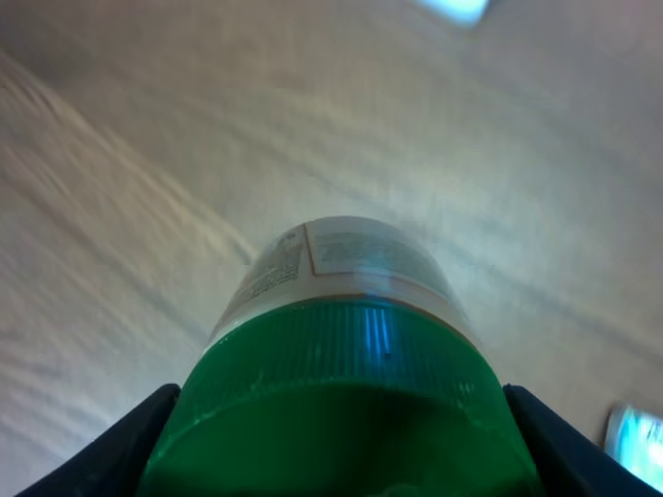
Which is at less depth: the spot at (122, 456) or the spot at (57, 213)?
1) the spot at (57, 213)
2) the spot at (122, 456)
Answer:
2
Report the point-to-point distance between the spot at (492, 307) and the spot at (506, 268).
1) 1.6 cm
2) 5.5 cm
3) 2.9 cm
Answer:
3
For this image, determine the depth of the spot at (506, 268).
1) 139.7 cm
2) 31.5 cm
3) 51.8 cm
4) 85.1 cm
Answer:
2
Please tell me the depth of the spot at (354, 123) as seen from the camera.
1) 33.4 cm
2) 59.3 cm
Answer:
1
How far off is the spot at (502, 214) from the spot at (57, 213)?
1) 56.2 cm
2) 33.7 cm
Answer:
2
